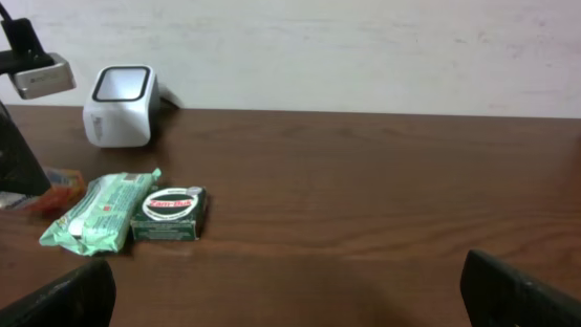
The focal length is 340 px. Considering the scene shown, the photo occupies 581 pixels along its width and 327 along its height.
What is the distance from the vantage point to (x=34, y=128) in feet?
1.734

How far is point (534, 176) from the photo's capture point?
0.449 metres

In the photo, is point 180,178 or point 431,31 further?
point 431,31

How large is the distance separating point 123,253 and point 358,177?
0.280 m

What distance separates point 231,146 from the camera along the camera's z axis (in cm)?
49.6

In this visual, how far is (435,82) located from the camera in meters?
0.589

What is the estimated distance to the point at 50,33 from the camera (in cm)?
54.3

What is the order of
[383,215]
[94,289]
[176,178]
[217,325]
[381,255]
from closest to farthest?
[94,289] → [217,325] → [381,255] → [383,215] → [176,178]

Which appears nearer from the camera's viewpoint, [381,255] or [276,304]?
[276,304]

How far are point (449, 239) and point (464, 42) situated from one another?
367 mm

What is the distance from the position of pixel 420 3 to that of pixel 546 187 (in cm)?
31.6

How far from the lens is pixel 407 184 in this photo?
42.6 cm

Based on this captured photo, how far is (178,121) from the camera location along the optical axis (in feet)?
1.857

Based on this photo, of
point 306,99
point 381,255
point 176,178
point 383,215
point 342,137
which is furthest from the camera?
point 306,99

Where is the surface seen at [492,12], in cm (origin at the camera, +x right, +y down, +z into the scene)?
(31.4, -23.6, 53.1)

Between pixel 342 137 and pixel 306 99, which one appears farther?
pixel 306 99

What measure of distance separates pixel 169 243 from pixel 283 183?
0.497ft

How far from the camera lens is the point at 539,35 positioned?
549 millimetres

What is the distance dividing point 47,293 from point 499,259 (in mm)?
360

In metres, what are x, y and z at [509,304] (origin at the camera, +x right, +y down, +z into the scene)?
(0.050, 0.032, 0.079)

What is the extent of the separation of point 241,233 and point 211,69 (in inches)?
13.40

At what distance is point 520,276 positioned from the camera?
0.079 m

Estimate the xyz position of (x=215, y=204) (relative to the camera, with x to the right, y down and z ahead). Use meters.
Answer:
(-0.084, 0.046, 0.379)
